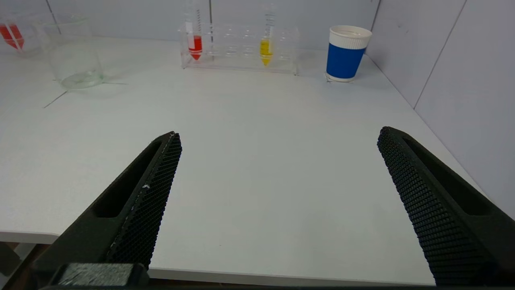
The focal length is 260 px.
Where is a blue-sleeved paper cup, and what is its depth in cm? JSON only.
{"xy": [349, 37], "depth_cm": 45.8}
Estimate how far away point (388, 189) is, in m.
0.292
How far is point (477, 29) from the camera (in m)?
0.322
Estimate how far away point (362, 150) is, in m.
0.345
